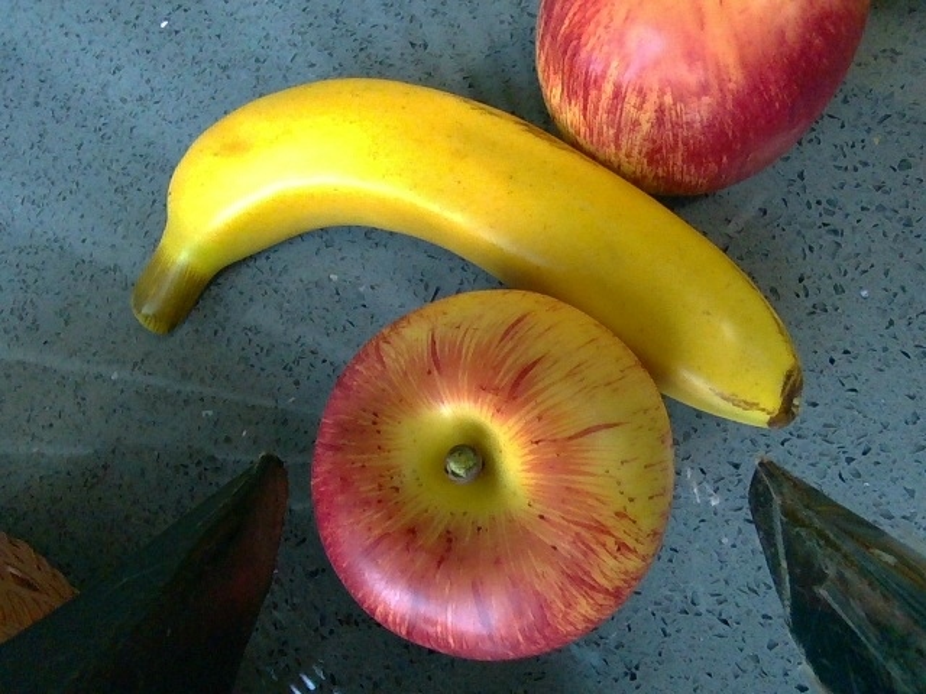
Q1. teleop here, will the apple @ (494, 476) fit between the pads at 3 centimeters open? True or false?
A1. False

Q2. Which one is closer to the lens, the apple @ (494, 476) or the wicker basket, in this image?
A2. The apple

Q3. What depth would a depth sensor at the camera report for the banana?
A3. 14.2 centimeters

